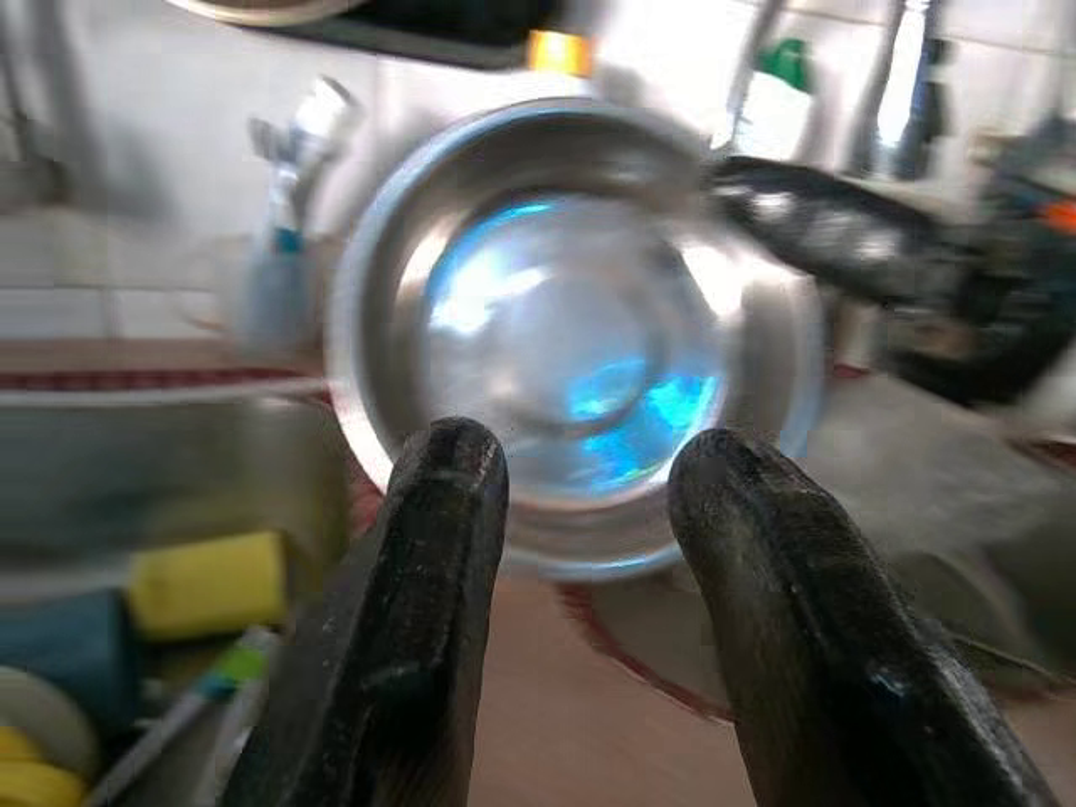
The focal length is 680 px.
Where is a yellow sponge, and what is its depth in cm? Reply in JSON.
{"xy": [210, 587], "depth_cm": 44.0}
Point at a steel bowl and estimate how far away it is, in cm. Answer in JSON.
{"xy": [543, 284], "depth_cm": 20.2}
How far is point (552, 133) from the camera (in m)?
0.187
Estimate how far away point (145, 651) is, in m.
0.409
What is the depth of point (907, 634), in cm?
6.0
